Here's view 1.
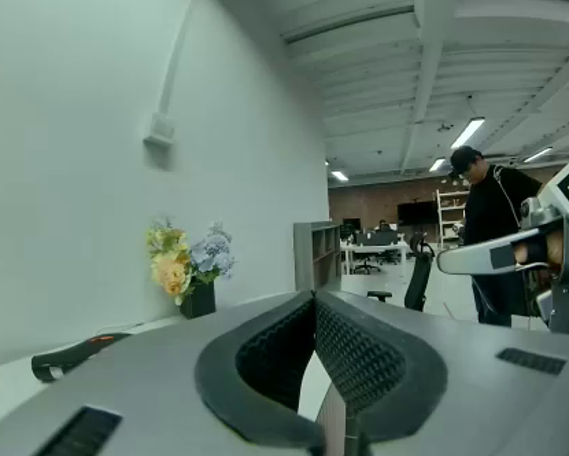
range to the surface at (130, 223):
0.56 metres
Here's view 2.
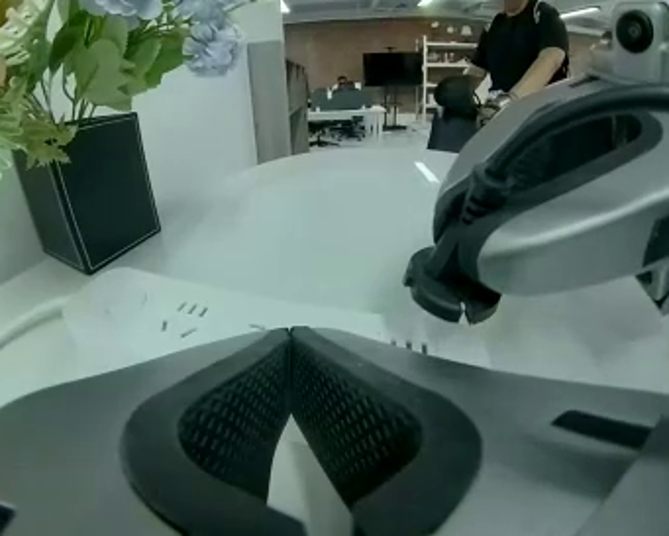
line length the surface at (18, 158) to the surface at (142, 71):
0.16 metres
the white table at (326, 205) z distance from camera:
0.34 metres
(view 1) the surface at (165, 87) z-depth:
0.59 metres
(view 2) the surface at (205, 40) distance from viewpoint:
0.13 metres
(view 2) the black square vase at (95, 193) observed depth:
0.19 metres
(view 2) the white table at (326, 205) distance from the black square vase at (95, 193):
0.24 metres
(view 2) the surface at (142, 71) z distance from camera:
0.12 metres
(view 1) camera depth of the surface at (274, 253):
1.32 metres
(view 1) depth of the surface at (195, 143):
0.75 metres
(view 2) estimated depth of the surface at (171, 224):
0.28 metres
